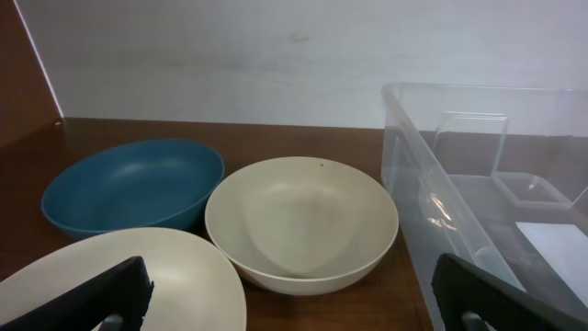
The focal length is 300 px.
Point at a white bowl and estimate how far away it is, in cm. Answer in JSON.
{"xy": [300, 214], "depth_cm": 37.4}
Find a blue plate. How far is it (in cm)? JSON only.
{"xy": [141, 185], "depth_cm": 42.6}
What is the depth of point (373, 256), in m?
0.274
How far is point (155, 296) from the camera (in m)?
0.264
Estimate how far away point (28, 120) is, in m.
0.574
